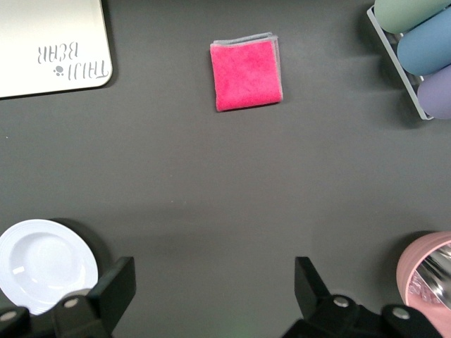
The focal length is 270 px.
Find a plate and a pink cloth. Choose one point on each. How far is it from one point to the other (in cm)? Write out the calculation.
Plate: pixel (47, 263), depth ≈ 58.1 cm
Pink cloth: pixel (246, 70), depth ≈ 48.4 cm
Difference in the image plane ≈ 56.7 cm
Depth difference = 58.1 - 48.4 = 9.7 cm
Distance = √(difference in the image plane² + depth difference²) = √(56.7² + 9.7²) = 57.5 cm
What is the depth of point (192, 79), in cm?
50.6
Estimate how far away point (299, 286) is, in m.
0.14
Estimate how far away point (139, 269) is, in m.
0.58
